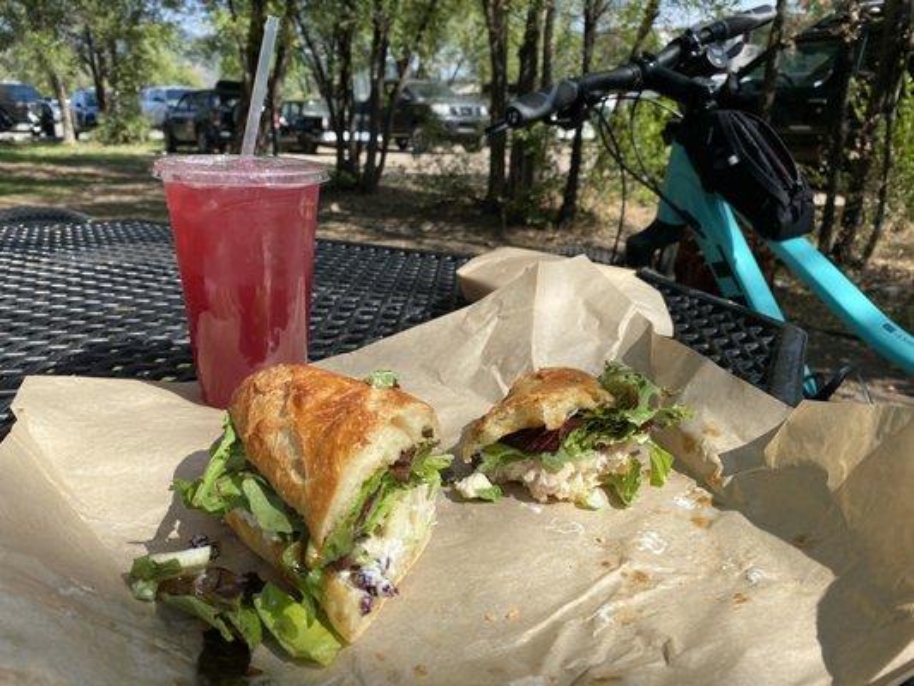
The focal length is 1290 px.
Does the toasted bread roll located at <324, 436> appear deeper in the image than the plastic cup? Answer: no
How far away from the viewer does the clear plastic lid sit? In cm, please. Just the number. Answer: 70.7
How far apart are the clear plastic lid located at <237, 170> and the toasted bread roll located at <324, 436> in real space, point to point? In cm, please. Just the number. Answer: 17.4
Work out how far the spot at <510, 570> is from the camera's viewpoint. In cm, please. Just the number. Answer: 64.3
